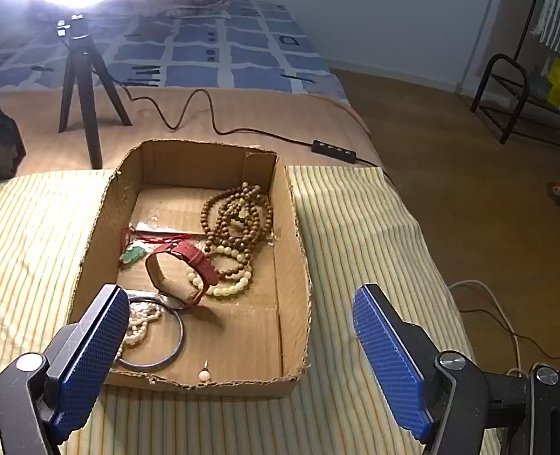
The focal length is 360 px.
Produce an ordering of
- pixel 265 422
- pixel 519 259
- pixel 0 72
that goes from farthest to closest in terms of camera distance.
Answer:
pixel 519 259 → pixel 0 72 → pixel 265 422

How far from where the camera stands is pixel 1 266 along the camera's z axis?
0.931ft

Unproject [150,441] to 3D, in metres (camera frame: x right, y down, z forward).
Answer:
(-0.091, 0.164, 0.222)

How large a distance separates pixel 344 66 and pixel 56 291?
1764 mm

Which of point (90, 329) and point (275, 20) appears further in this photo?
point (275, 20)

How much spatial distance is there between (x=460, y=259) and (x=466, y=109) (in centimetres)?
117.7

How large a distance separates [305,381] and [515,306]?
0.815m

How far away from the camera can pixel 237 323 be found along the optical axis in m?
0.303

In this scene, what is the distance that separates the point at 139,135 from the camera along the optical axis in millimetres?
484

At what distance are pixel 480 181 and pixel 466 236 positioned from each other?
0.365 meters

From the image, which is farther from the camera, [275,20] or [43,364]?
[275,20]

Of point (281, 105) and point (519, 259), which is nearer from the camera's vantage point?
point (281, 105)

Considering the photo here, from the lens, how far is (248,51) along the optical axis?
2.736 feet

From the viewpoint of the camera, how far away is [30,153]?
415mm

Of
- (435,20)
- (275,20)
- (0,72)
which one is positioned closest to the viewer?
(0,72)

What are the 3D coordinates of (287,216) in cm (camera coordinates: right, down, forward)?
(0.7, -1.0, 34.5)

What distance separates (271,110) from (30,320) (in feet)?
1.605

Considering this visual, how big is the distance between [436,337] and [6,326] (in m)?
0.412

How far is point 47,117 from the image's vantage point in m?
0.483

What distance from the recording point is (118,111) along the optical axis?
47.6 centimetres

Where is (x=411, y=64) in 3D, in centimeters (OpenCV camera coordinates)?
(74.2, -86.1, 172.3)

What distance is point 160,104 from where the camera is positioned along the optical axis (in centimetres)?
54.8

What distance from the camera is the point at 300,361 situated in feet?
0.785
